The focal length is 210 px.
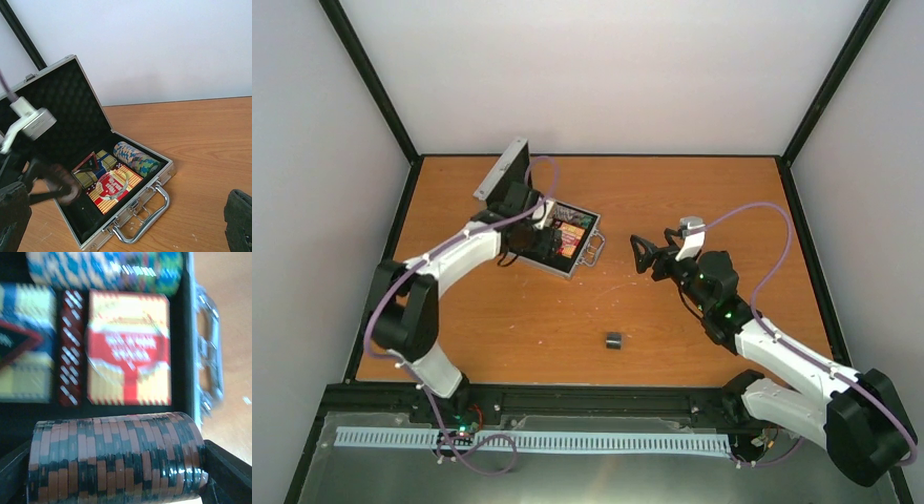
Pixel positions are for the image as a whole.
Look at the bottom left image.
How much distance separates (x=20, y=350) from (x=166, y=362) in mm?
114

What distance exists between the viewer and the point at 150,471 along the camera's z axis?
0.075m

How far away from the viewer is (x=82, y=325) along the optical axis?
167 millimetres

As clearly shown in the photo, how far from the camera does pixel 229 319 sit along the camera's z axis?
8.56 inches

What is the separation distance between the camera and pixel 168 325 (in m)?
0.176

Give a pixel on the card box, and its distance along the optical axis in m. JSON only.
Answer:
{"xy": [129, 349], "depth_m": 0.162}

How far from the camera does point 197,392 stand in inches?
6.65

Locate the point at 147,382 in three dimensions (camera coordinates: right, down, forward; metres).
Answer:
(0.017, 0.004, 0.165)

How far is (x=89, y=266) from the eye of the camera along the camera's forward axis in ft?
0.514

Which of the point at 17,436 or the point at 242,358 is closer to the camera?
the point at 17,436

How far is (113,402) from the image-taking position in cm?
16.1

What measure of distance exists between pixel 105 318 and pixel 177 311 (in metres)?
0.063

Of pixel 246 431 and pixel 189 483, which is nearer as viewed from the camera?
pixel 189 483

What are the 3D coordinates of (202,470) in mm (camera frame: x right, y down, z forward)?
(29, 35, 78)

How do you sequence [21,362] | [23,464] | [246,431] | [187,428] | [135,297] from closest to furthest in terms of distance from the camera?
[23,464]
[187,428]
[21,362]
[135,297]
[246,431]

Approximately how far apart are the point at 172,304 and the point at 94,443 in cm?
14.5

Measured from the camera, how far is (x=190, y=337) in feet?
0.568

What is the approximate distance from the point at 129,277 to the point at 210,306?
0.098 m
